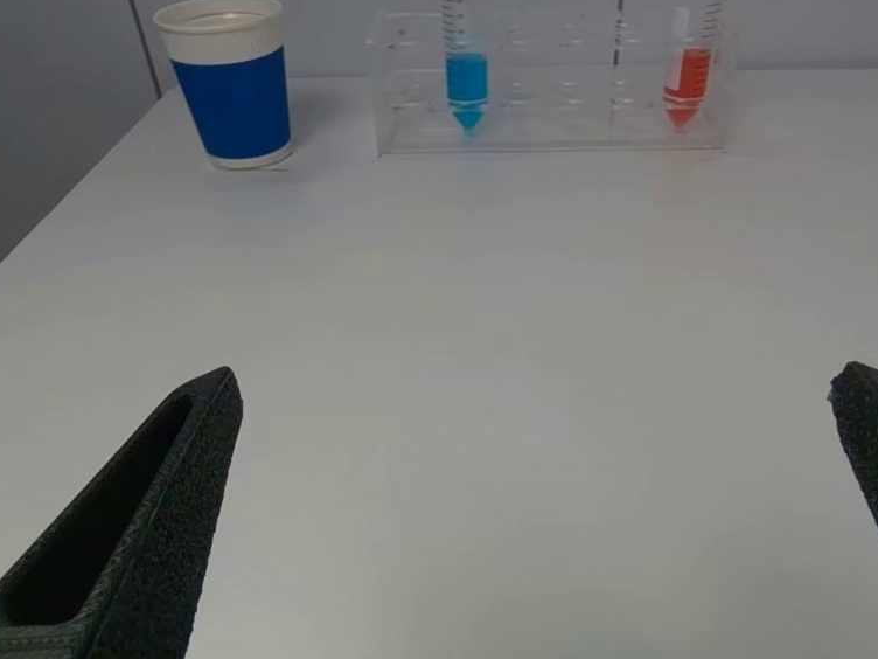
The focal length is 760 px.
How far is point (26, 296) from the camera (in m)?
0.393
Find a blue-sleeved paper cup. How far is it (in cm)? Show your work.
Pixel: (221, 32)
Endpoints: (181, 85), (285, 78)
Span in the image = sqrt((285 - 181)^2 + (85 - 78)^2) = 104 px
Actual span ≈ 6.3 cm
Distance from the camera = focal length * actual span / span in the image = 760 * 6.3 / 104 = 46.0 cm
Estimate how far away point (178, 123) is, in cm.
57.6
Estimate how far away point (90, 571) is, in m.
0.084
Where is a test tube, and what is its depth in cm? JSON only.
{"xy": [465, 61], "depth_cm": 50.1}
